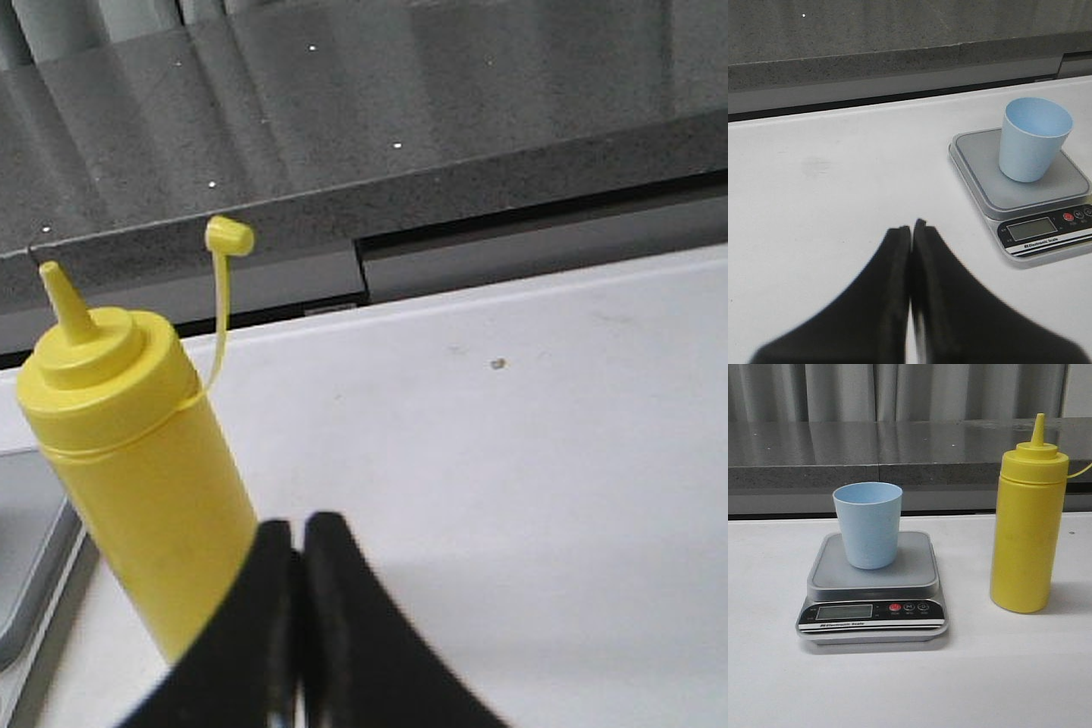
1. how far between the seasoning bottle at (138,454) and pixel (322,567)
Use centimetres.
21.1 centimeters
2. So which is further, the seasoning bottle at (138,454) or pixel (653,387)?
Pixel (653,387)
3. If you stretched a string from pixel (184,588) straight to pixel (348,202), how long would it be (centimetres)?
29.7 centimeters
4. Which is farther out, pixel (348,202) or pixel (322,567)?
Pixel (348,202)
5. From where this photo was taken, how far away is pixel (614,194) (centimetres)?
58.0 centimeters
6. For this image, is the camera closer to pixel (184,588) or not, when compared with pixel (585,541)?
Yes
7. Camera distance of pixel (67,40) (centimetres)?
112.7 centimeters
